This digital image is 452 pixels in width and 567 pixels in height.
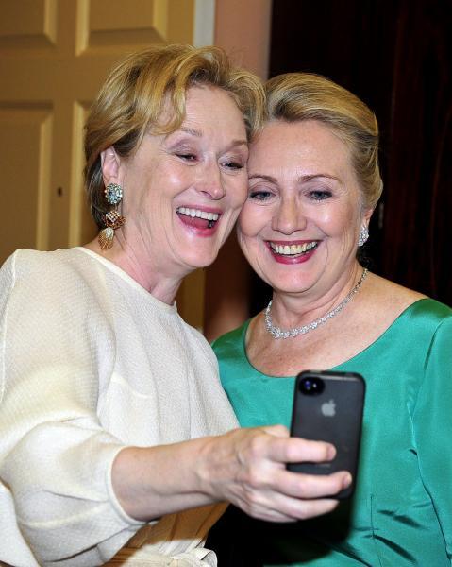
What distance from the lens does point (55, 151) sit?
3230 millimetres

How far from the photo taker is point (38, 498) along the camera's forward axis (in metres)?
1.15

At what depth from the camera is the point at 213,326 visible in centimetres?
313

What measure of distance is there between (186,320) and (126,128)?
140cm

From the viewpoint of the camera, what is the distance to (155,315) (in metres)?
1.65

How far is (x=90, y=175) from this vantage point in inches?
68.6

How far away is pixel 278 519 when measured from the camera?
40.8 inches

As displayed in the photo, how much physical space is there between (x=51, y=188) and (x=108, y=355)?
1954 millimetres

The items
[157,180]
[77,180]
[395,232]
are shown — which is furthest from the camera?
[77,180]

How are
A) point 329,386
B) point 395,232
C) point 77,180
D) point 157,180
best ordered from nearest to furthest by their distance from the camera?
1. point 329,386
2. point 157,180
3. point 395,232
4. point 77,180

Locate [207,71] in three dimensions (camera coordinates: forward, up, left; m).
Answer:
(1.70, 0.39, 0.03)

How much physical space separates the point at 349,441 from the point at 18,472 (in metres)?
0.42

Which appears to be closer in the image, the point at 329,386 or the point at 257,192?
the point at 329,386

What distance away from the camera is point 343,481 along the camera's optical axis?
39.6 inches

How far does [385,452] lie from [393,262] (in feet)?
3.17

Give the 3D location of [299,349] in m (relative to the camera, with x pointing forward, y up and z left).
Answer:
(1.94, -0.14, -0.15)

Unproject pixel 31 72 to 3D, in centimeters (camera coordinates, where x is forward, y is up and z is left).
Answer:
(328, 75, 69)

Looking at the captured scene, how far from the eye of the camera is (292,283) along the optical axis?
1.91 metres

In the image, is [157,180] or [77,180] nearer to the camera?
[157,180]

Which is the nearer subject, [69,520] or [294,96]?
[69,520]

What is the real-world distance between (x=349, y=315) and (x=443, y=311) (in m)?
0.22

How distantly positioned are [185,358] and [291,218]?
14.6 inches

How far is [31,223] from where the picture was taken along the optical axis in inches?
130
